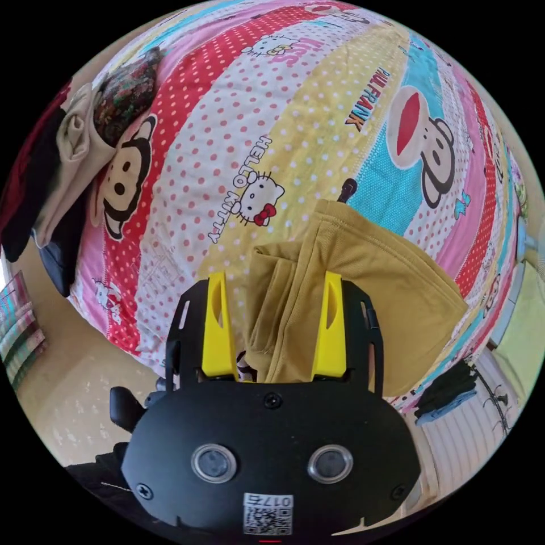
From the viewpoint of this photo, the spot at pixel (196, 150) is 135 mm away.
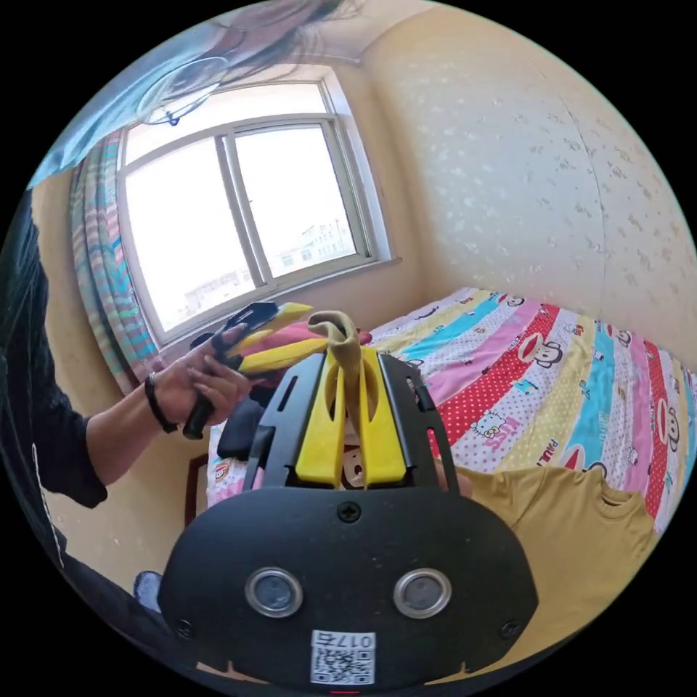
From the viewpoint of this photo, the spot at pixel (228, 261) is 1064 mm away.
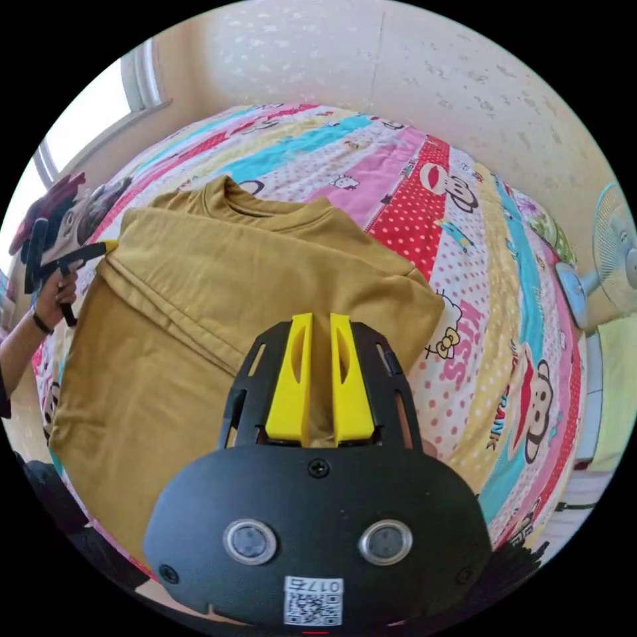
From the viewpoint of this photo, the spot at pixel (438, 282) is 202 mm away.
